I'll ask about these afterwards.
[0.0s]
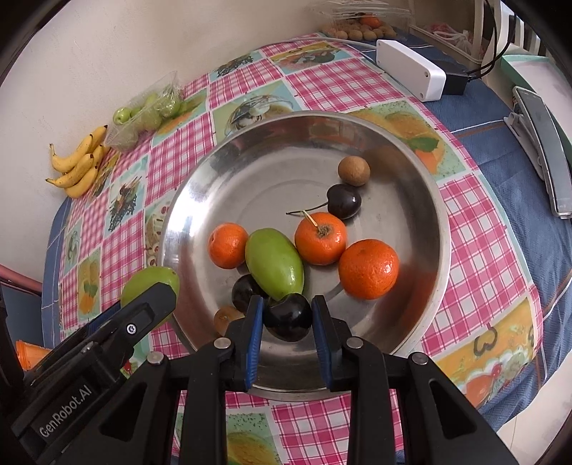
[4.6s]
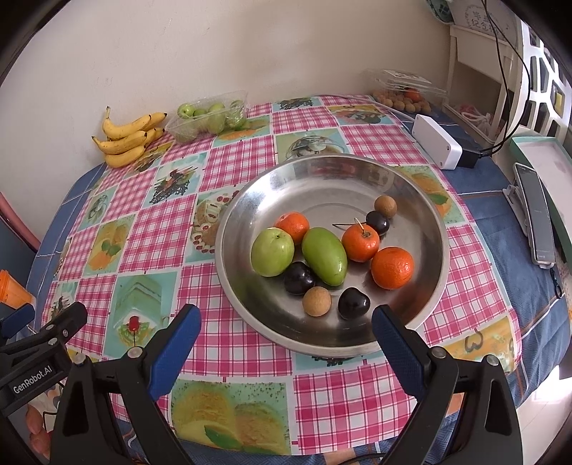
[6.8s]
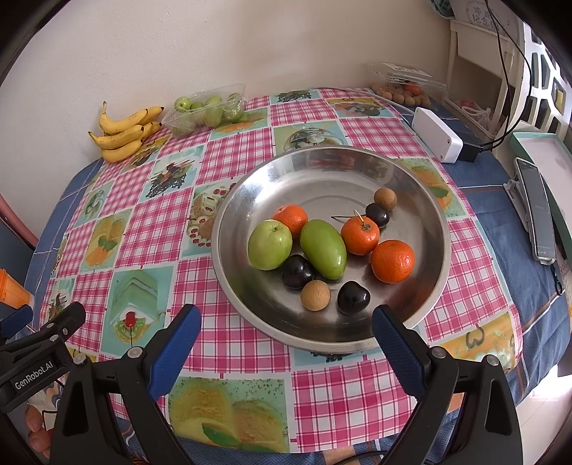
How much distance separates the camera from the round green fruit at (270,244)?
6.7 inches
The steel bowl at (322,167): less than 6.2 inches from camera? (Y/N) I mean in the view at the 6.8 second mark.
N
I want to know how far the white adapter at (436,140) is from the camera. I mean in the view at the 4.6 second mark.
10.0 inches
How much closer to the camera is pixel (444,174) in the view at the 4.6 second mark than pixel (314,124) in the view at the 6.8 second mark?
3.1 inches
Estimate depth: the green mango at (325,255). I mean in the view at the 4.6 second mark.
7.2 inches
